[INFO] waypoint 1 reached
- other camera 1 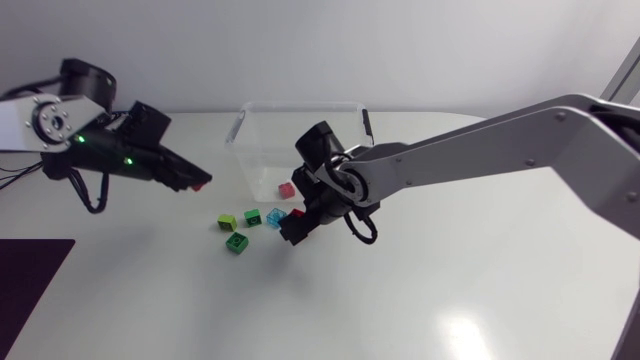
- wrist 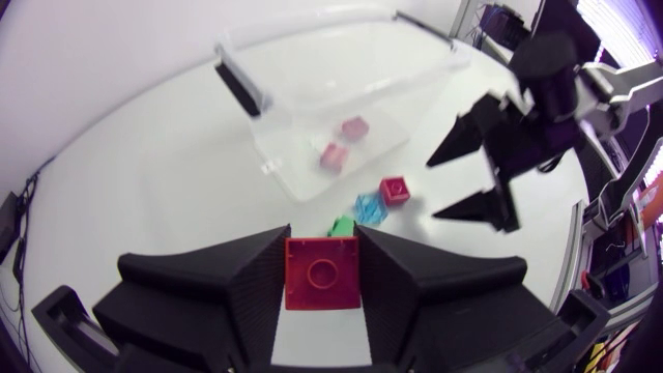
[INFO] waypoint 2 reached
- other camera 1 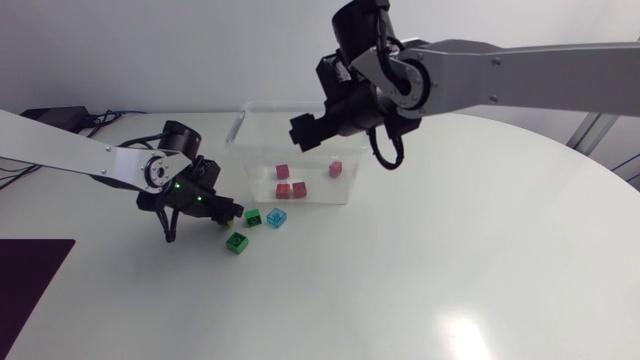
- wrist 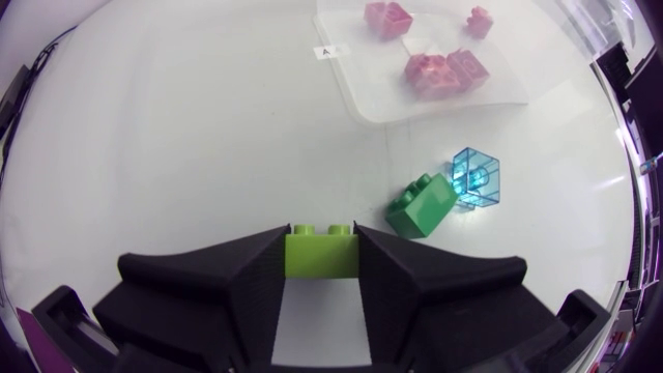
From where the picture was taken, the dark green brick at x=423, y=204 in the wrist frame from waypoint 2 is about 10.9 centimeters away.
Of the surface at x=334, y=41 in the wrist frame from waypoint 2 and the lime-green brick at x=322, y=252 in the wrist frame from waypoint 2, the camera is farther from the surface at x=334, y=41 in the wrist frame from waypoint 2.
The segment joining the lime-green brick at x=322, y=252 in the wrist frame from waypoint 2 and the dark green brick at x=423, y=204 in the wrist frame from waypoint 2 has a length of 5.6 centimeters.
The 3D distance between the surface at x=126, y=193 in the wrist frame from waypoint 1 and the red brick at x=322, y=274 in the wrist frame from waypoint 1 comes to 35.9 centimeters.
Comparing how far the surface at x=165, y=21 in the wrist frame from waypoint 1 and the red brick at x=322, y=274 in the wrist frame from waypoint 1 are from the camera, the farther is the surface at x=165, y=21 in the wrist frame from waypoint 1.
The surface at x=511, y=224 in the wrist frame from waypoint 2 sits 14.0 centimeters from the camera.
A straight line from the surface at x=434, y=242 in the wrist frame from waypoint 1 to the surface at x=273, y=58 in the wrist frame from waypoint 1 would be 32.1 centimeters long.
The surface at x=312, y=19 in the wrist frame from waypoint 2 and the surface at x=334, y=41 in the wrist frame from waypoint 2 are 3.7 centimeters apart.
